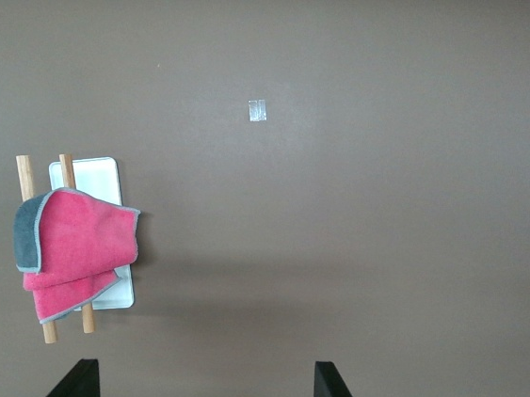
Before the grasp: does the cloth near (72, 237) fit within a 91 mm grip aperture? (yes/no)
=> no
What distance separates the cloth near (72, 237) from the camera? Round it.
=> Around 18 in.
